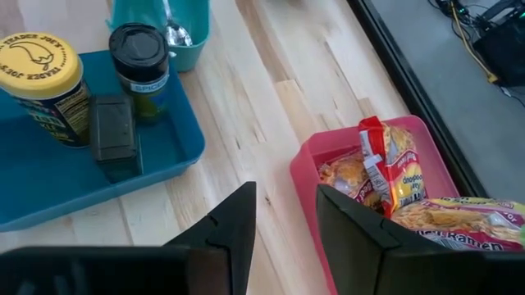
**Suppose the frame were flipped horizontally; would the yellow-lidded jar then be leftward of the black lid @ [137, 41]?**
no

**If the camera panned left, would the black lid's distance from the centre of the view grow?**
no

**To bring the yellow-lidded jar within the gripper's grasp, should the gripper travel toward the camera image's left side?**
yes

